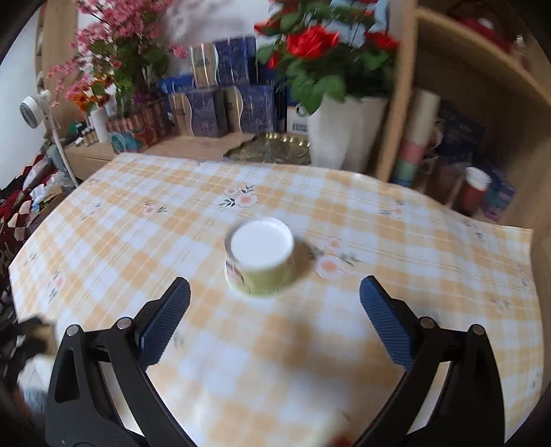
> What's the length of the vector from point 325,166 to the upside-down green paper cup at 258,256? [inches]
The distance is about 11.3 in.
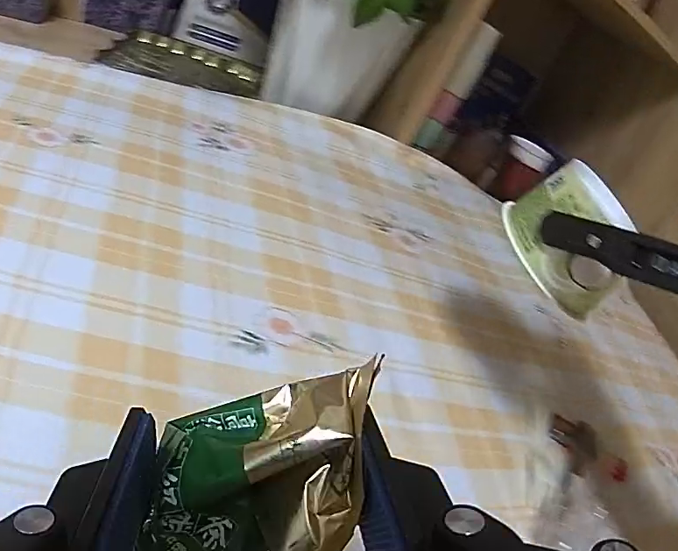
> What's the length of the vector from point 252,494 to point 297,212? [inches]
The distance is about 12.9 in.
